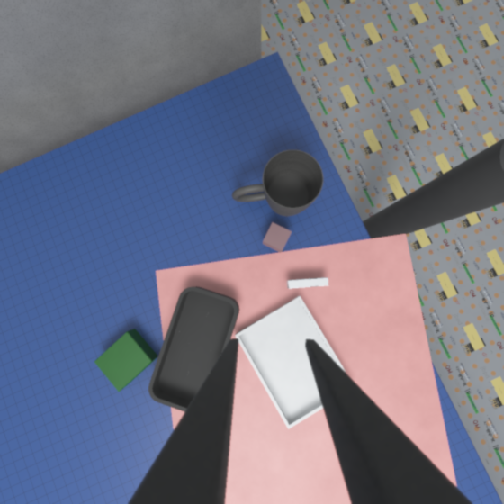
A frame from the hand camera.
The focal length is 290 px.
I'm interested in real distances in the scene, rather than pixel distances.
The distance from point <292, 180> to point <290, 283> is 15.2 centimeters.
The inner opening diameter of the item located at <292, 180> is 7.2 centimeters.
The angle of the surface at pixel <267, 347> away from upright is 90 degrees.
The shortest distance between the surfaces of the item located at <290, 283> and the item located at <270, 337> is 1.2 centimeters.
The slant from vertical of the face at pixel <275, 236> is 90 degrees.
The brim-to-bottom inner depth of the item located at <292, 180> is 6.9 centimeters.
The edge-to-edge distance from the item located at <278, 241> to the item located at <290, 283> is 4.0 centimeters.
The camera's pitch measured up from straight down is 6 degrees.
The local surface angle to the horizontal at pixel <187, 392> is 0 degrees.
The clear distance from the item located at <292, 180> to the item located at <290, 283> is 8.8 centimeters.
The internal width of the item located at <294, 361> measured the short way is 9.6 centimeters.
